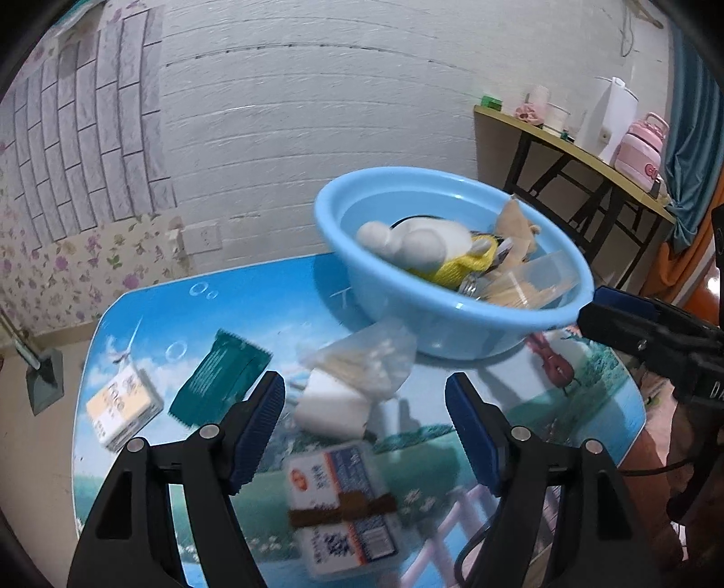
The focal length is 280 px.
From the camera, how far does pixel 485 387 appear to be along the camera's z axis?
0.208 metres

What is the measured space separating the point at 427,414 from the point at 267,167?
0.700 meters

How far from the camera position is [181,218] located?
2.093ft

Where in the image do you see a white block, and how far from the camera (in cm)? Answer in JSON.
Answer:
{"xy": [332, 407], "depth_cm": 16.1}

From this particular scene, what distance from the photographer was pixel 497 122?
72.0cm

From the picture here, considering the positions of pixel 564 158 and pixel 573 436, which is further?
pixel 564 158

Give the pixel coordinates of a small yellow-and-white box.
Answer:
(123, 407)

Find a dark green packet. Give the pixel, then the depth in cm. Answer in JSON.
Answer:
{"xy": [217, 380], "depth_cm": 18.1}

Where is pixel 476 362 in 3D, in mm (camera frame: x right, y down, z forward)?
(100, 53, 227)

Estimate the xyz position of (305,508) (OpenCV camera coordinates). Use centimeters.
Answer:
(-3.0, 10.6, 11.1)

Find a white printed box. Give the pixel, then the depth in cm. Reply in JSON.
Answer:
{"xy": [343, 506], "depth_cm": 11.4}

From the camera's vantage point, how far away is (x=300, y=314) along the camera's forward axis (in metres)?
0.249

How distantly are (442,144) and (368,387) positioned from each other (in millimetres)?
846

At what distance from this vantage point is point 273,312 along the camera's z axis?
24.8 cm

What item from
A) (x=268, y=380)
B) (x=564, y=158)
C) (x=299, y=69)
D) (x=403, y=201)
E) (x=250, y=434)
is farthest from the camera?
(x=564, y=158)

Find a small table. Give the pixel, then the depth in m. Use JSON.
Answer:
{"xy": [150, 316], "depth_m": 0.224}

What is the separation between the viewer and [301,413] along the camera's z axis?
15.6 centimetres

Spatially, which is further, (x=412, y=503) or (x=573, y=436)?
(x=573, y=436)

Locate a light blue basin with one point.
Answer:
[452,326]

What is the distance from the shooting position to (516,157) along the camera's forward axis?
0.735 metres

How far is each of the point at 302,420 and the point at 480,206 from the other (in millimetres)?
304

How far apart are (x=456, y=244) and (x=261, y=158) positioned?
25.34 inches

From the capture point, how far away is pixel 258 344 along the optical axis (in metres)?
0.220
